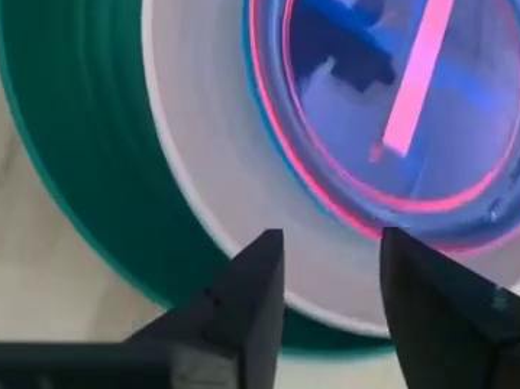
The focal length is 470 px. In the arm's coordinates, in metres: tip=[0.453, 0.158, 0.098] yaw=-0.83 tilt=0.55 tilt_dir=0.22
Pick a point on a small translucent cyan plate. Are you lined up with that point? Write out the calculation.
Small translucent cyan plate: at (514, 151)
Where the gripper would land: (245, 235)
Error right in the image ≈ 0.105 m
Error up in the image ≈ 0.035 m
Image right, in the arm's axes = (cos(yaw), sin(yaw)) = (cos(-0.83), sin(-0.83)) = (0.675, -0.738)
Image up, in the arm's axes = (-sin(yaw), cos(yaw)) = (0.738, 0.675)
Move = error right × image right + error up × image up = 0.105 × (0.675, -0.738) + 0.035 × (0.738, 0.675) = (0.097, -0.054) m
Goal = tip + move = (0.453, 0.158) + (0.097, -0.054) = (0.550, 0.104) m
Distance to move = √(0.097² + (-0.054)²) = 0.111 m
Lined up (within 0.02 m)? 0.111 ≥ 0.02, so no
